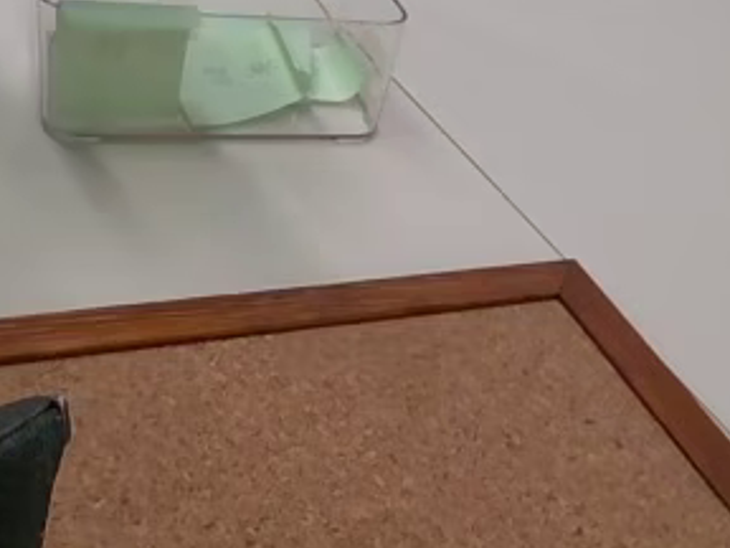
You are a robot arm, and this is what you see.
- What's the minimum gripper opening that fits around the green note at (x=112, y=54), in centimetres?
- Around 5 cm
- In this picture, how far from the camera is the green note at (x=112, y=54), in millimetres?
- Around 373 mm
